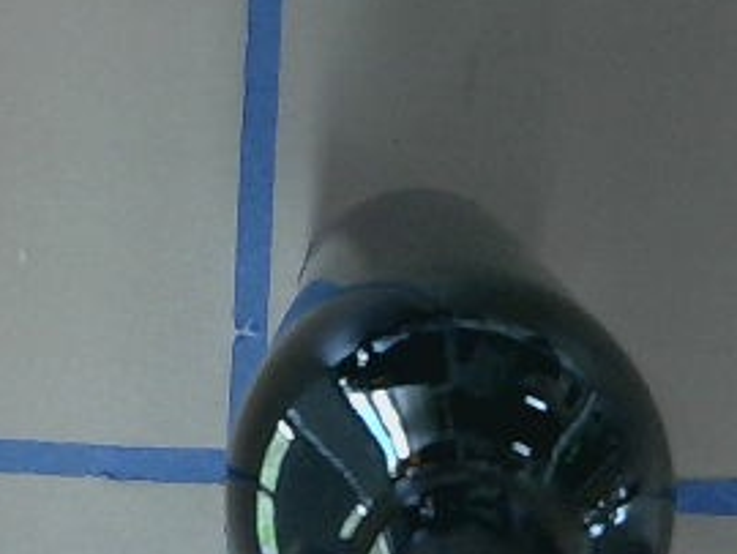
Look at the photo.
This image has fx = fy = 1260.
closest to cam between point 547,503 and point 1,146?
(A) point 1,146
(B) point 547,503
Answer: (B)
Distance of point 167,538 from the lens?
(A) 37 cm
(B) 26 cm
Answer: (A)
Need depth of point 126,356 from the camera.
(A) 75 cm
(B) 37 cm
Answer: (B)
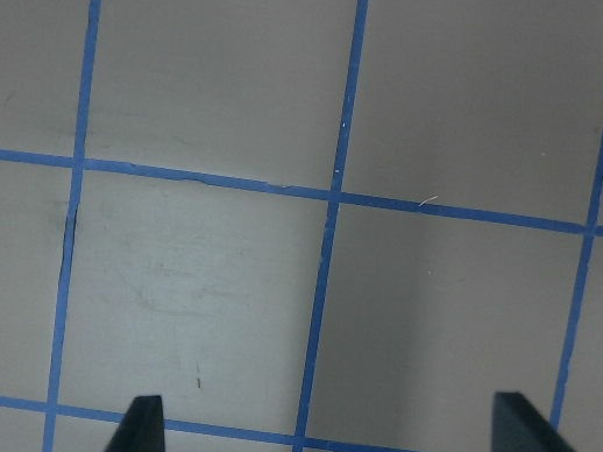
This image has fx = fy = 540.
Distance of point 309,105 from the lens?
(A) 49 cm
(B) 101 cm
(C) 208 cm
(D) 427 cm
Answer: (A)
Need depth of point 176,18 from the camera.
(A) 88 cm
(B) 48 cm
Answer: (B)
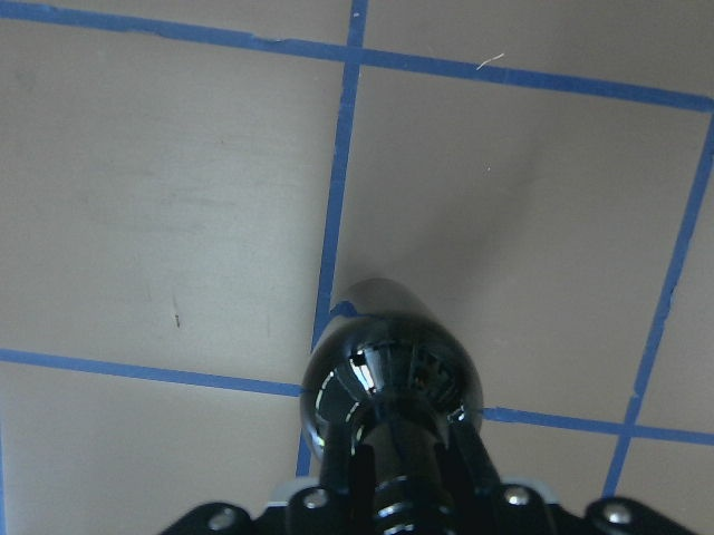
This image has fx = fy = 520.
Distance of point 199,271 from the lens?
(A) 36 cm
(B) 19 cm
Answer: (A)
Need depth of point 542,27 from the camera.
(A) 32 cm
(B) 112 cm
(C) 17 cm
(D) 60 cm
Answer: (A)
